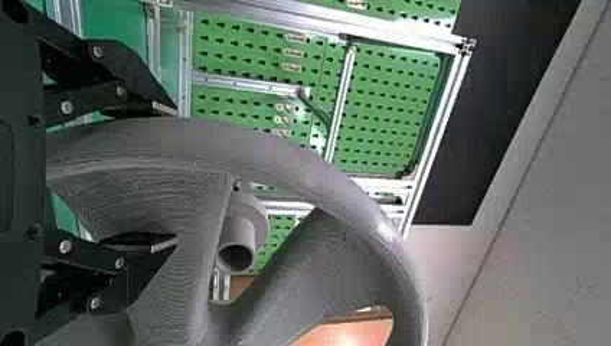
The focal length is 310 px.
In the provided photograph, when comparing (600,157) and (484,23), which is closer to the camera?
(484,23)

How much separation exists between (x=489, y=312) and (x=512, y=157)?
103.6cm

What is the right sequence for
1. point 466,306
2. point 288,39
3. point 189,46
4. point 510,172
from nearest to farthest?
point 189,46, point 288,39, point 510,172, point 466,306

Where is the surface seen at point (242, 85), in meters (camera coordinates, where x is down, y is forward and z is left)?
(-0.319, 1.109, 0.221)

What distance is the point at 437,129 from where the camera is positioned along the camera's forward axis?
413 millimetres

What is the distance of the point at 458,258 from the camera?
6.478 feet

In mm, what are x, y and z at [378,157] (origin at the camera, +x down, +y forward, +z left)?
(-78, 1395, -330)

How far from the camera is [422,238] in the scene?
5.981 ft

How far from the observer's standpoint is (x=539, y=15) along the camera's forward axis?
1345 mm

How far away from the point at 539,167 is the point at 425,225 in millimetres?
702

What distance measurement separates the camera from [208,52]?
42.08 inches

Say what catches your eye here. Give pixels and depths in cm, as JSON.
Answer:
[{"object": "gray cylindrical hub", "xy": [247, 215], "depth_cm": 30.2}]

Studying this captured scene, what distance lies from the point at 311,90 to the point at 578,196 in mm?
1481

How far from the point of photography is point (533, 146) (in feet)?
5.555

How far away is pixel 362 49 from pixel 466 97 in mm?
606

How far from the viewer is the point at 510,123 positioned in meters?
1.575

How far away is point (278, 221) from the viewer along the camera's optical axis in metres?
1.419

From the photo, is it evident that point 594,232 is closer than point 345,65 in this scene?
No
